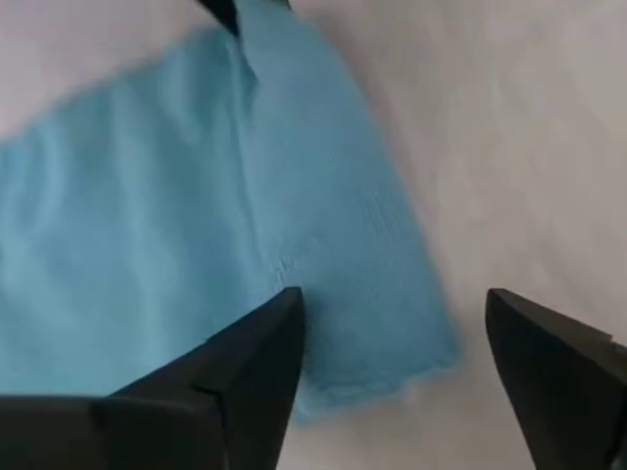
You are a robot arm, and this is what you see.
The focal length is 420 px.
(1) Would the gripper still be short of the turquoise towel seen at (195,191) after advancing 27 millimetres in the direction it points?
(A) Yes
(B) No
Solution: A
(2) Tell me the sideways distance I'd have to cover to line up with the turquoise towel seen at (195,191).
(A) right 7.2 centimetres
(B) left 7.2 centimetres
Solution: B
